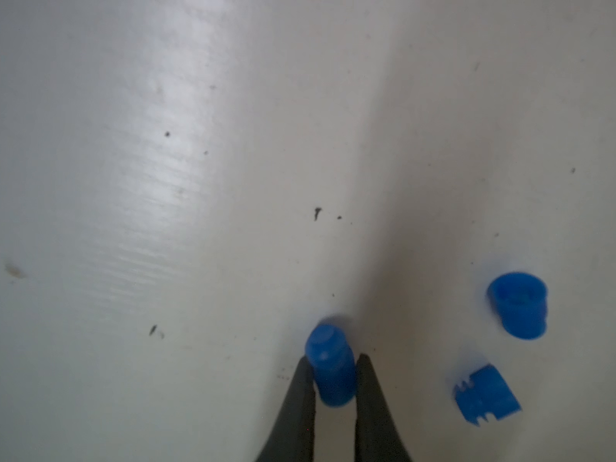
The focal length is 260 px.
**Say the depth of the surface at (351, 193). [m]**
0.084 m

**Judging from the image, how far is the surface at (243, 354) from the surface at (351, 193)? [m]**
0.068 m

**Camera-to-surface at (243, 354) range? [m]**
0.099 m

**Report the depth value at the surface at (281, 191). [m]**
0.083 m

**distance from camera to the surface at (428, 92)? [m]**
0.076 m

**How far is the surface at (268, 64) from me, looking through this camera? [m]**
0.073 m

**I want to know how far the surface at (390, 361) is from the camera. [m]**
0.104 m

